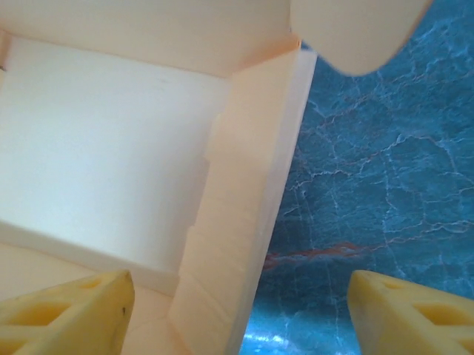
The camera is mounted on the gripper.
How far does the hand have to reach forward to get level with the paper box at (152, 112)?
2.5 in from the fingertips.
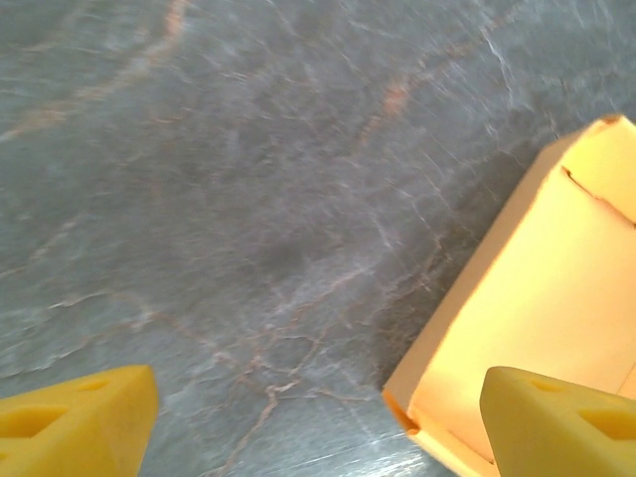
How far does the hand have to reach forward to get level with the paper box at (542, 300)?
3.7 in from the fingertips.
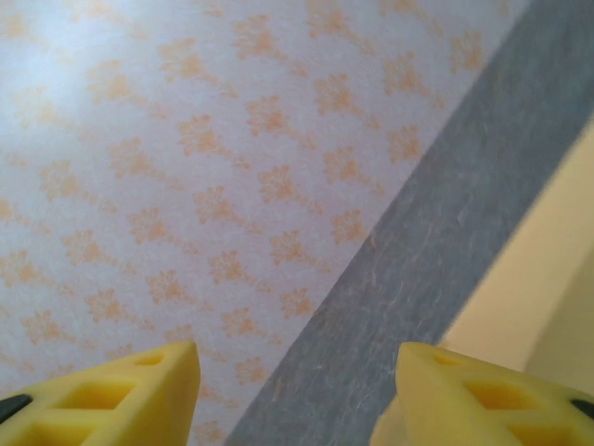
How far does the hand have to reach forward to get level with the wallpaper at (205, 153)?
16.2 in from the fingertips.
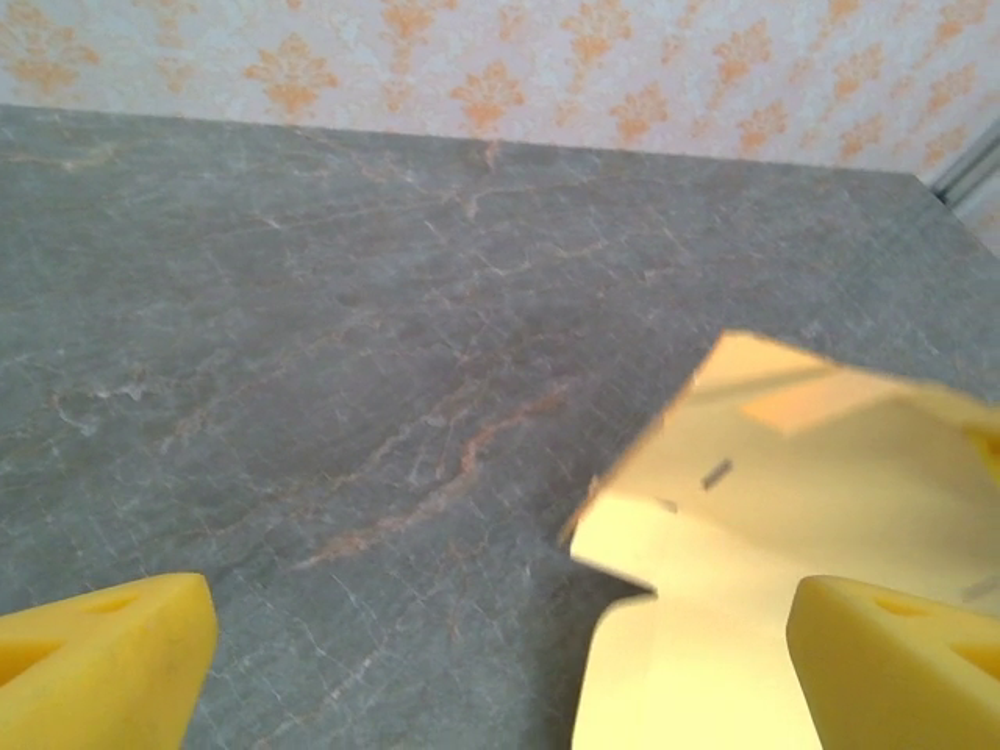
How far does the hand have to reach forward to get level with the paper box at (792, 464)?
5.5 in from the fingertips.
